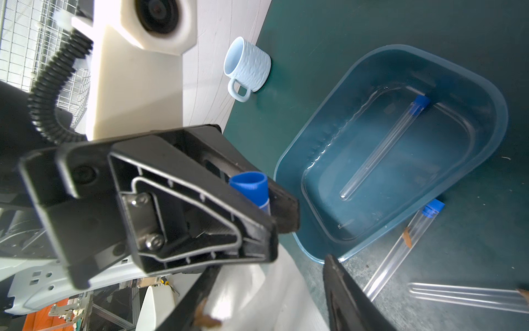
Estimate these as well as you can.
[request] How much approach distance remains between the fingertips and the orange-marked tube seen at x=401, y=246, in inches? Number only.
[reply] 3.8
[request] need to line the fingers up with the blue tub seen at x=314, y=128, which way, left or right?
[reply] right
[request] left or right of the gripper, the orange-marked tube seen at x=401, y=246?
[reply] right
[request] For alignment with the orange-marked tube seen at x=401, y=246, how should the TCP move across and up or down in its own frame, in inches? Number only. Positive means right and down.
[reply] [6.0, 3.8]
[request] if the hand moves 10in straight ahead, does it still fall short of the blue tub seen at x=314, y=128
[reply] No
